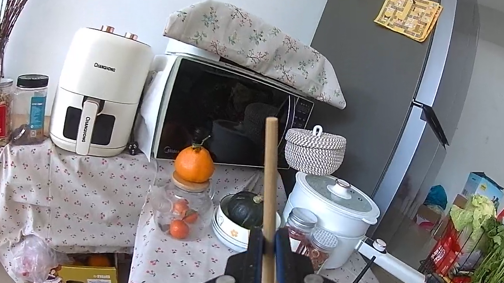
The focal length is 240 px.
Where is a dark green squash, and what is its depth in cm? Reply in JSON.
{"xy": [245, 206], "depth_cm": 51.2}
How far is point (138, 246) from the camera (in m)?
0.441
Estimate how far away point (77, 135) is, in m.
0.363
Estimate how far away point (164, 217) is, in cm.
45.7
